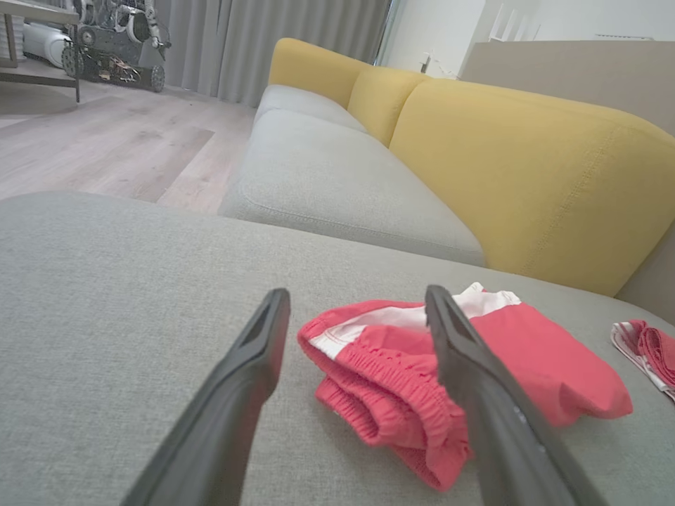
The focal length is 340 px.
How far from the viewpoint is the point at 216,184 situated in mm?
1515

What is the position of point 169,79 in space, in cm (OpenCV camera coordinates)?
(-155.9, -161.5, 328.9)

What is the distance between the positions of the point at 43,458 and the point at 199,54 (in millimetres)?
3791

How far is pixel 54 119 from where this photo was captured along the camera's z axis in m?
1.673

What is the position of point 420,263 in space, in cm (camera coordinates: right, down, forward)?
(11.4, 1.5, 47.0)

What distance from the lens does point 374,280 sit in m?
0.387

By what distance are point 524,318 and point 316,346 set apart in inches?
9.83

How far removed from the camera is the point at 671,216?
0.657 m

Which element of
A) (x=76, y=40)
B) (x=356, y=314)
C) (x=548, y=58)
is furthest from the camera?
(x=76, y=40)

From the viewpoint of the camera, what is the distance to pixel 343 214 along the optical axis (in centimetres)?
65.3

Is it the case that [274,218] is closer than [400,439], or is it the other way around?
[400,439]

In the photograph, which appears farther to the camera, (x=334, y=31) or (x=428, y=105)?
(x=334, y=31)

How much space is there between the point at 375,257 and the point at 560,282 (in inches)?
19.66

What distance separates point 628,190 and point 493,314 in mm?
501

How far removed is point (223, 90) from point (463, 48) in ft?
8.059

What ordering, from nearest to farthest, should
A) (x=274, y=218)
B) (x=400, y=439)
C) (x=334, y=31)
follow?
(x=400, y=439)
(x=274, y=218)
(x=334, y=31)

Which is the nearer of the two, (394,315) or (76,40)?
(394,315)

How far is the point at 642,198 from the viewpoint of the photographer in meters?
0.624

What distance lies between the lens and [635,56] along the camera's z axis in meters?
0.851

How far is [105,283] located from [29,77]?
233.5 cm

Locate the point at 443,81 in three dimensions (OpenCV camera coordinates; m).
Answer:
(0.416, -0.673, 1.350)

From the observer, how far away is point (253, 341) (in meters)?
0.083

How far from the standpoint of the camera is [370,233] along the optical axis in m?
0.658
